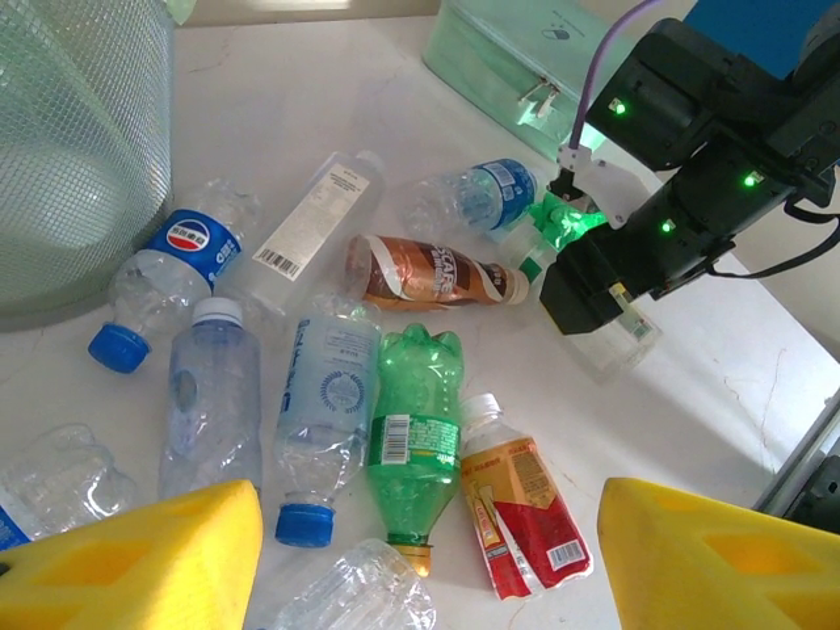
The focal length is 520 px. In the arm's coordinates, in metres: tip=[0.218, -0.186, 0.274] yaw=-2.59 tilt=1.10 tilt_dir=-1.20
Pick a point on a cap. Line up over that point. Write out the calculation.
Cap: at (305, 525)
Going straight down, the gripper lands at: (281, 621)
Gap right in the picture ≈ 0.004 m
Gap up in the picture ≈ 0.046 m
Picture right, in the arm's axes = (cos(yaw), sin(yaw)) = (cos(-2.59), sin(-2.59)) = (-0.852, -0.524)
Picture up, in the arm's axes = (-sin(yaw), cos(yaw)) = (0.524, -0.852)
Move = gap right · picture right + gap up · picture up = 0.004 · (-0.852, -0.524) + 0.046 · (0.524, -0.852) = (0.021, -0.041) m
Goal = tip + move = (0.218, -0.186) + (0.021, -0.041) = (0.239, -0.227) m
Distance to move = √(0.021² + (-0.041)²) = 0.046 m
Already lined up (within 0.02 m)? 0.046 ≥ 0.02, so no
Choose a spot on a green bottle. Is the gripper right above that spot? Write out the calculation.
Green bottle: at (415, 429)
Going straight down, the gripper lands at: (281, 621)
Gap right in the picture ≈ 0.063 m
Gap up in the picture ≈ 0.104 m
Picture right, in the arm's axes = (cos(yaw), sin(yaw)) = (cos(-2.59), sin(-2.59)) = (-0.852, -0.524)
Picture up, in the arm's axes = (-sin(yaw), cos(yaw)) = (0.524, -0.852)
Move = gap right · picture right + gap up · picture up = 0.063 · (-0.852, -0.524) + 0.104 · (0.524, -0.852) = (0.001, -0.122) m
Goal = tip + move = (0.218, -0.186) + (0.001, -0.122) = (0.219, -0.308) m
Distance to move = √(0.001² + (-0.122)²) = 0.122 m
Lined up (within 0.02 m)? 0.122 ≥ 0.02, so no
